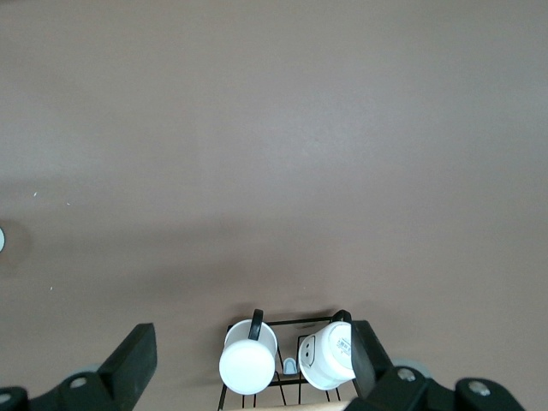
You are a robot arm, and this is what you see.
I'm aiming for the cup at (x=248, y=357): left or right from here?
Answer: left
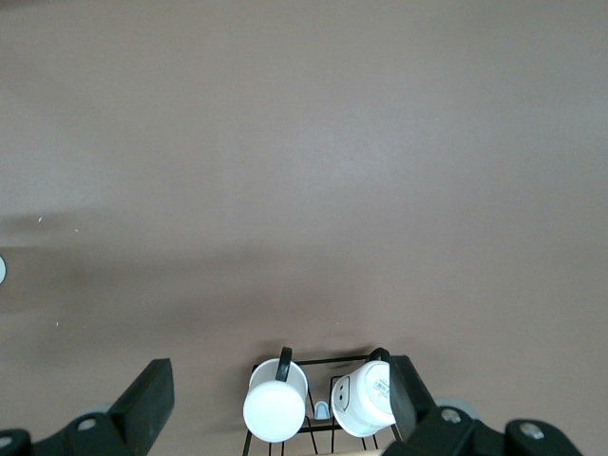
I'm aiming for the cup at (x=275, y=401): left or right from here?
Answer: left
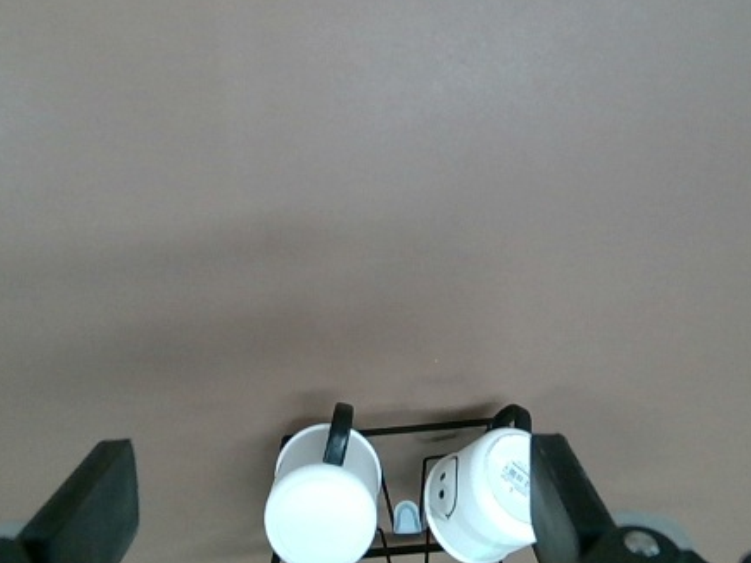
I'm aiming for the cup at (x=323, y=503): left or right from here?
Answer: left
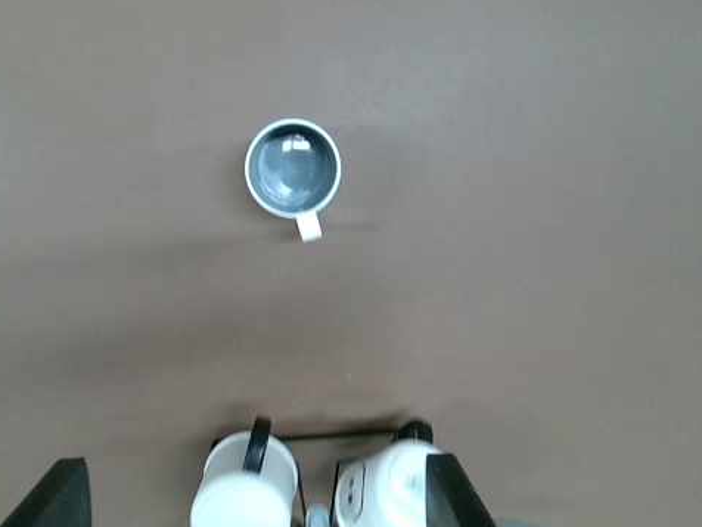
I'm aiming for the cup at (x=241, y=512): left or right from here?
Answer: left
